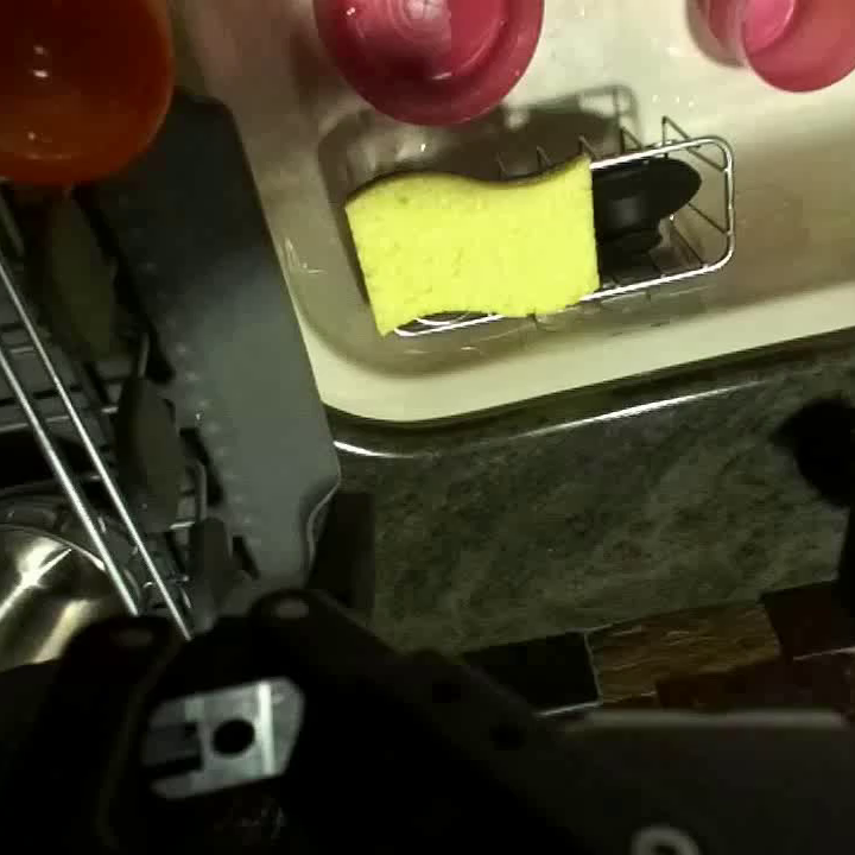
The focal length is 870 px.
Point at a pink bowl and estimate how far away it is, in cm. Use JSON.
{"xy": [429, 55], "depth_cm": 50.9}
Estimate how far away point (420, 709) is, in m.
0.088
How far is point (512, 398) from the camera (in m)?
0.437
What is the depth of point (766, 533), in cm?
46.5
